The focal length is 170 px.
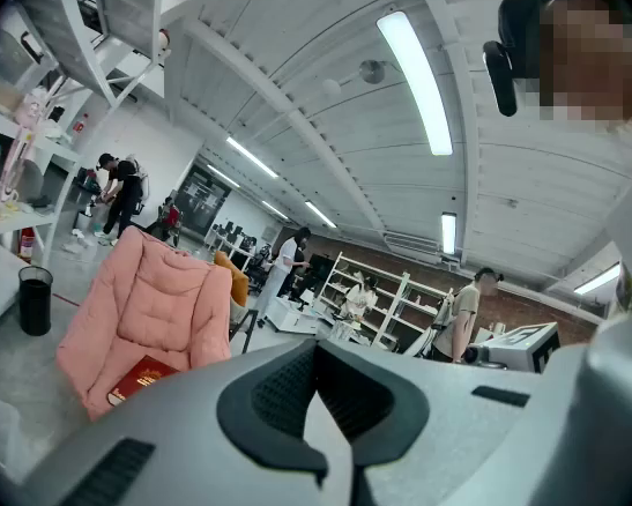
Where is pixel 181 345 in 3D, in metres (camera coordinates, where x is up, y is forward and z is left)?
(-0.452, 0.667, 0.658)

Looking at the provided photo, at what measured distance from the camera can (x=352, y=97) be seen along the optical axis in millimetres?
1556

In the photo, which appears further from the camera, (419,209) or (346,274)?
(346,274)

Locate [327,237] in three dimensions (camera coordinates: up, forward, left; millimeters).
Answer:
(519, 5756, -381)

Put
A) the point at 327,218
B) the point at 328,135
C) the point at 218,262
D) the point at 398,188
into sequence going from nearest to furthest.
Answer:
1. the point at 218,262
2. the point at 328,135
3. the point at 398,188
4. the point at 327,218

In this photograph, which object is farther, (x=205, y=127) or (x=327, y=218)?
(x=327, y=218)

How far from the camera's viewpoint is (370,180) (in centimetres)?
290.7

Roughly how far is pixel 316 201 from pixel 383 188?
2.318 meters

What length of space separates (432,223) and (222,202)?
5.532 metres

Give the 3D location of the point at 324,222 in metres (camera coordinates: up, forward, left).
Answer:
(0.946, 5.329, -0.248)

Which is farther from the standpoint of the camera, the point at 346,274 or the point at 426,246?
the point at 346,274

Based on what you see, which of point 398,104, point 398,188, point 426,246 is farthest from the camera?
point 426,246

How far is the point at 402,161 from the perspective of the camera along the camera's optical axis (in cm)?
211.0

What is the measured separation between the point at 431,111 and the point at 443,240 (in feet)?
7.372

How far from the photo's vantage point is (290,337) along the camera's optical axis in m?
2.622

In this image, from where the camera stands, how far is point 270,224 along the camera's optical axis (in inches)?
212.94

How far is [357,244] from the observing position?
527.7 cm

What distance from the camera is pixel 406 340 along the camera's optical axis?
10.184 ft

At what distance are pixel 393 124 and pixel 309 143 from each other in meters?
1.256

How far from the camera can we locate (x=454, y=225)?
6.904ft

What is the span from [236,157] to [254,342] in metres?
4.623

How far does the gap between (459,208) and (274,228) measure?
475.0 centimetres

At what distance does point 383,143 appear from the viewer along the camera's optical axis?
2.012 meters
